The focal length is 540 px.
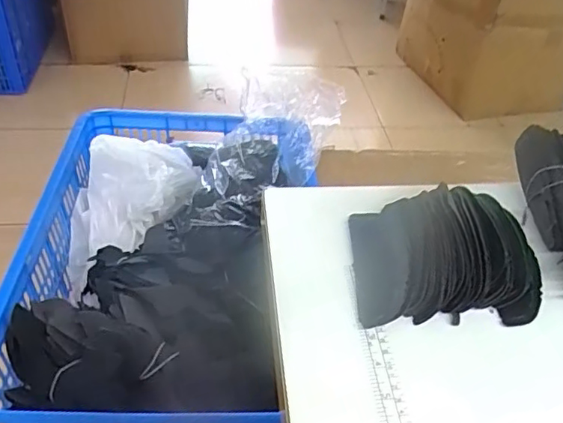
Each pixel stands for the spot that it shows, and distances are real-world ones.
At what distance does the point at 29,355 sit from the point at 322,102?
0.569 meters

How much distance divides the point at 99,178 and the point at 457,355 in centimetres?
63.2

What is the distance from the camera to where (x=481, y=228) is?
1.512ft

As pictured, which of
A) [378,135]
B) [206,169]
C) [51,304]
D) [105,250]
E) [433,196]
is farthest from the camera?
[378,135]

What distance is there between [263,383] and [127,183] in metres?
0.399

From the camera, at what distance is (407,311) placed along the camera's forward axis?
43.3cm

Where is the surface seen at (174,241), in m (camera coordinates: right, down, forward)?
(-0.172, 0.049, 0.869)

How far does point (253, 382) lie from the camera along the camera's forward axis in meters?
0.658

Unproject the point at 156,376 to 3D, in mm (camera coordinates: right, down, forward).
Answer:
(-148, 195, 641)

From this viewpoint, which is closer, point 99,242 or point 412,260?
point 412,260

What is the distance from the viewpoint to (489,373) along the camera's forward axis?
18.14 inches

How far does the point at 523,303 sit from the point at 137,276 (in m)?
0.468

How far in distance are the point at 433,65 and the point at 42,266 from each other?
6.314 ft

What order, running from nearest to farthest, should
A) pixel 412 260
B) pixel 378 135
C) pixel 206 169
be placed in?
1. pixel 412 260
2. pixel 206 169
3. pixel 378 135

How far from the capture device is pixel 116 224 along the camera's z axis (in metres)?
0.840

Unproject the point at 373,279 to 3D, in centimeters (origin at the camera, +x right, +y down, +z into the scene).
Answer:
(7.7, 5.7, 45.9)

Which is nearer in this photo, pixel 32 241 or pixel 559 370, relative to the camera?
pixel 559 370

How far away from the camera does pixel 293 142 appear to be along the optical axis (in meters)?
0.923

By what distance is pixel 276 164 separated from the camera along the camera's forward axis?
0.901 meters

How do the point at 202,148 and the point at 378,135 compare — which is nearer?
the point at 202,148

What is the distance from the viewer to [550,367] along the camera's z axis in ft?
1.513

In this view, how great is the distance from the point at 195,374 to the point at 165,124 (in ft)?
1.714

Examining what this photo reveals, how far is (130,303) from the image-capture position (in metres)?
0.680
